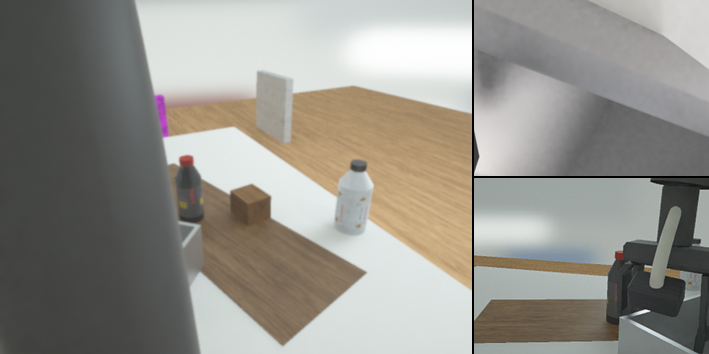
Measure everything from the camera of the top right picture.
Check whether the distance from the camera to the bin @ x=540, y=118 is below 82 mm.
Nope
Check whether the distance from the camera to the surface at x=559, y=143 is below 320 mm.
Yep
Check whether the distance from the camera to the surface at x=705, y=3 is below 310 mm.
Yep
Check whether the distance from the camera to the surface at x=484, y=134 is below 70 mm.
Nope
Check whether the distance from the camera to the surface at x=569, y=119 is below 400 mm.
Yep
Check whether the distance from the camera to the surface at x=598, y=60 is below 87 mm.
Yep
